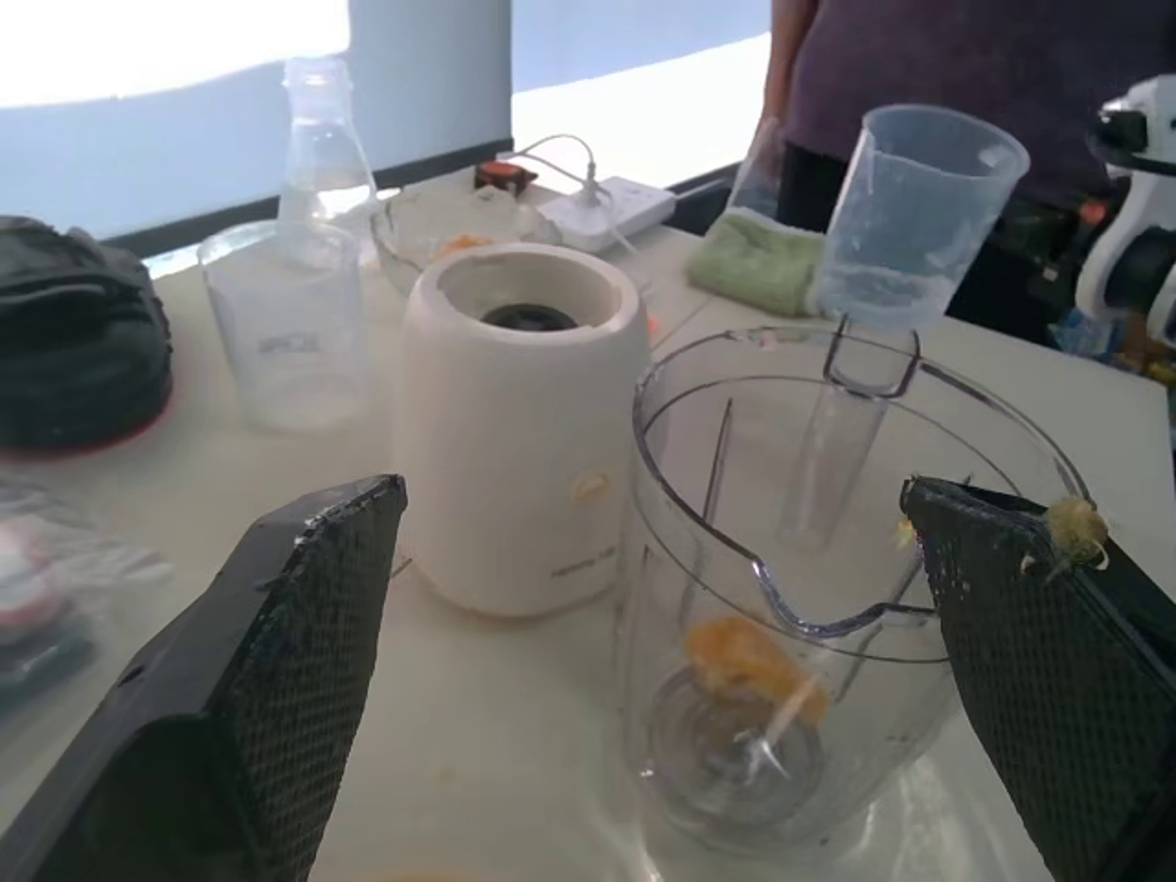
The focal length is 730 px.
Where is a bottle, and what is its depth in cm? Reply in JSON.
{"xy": [327, 188], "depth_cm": 62.0}
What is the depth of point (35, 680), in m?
0.315
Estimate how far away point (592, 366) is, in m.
0.309
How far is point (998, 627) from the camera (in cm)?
7.9
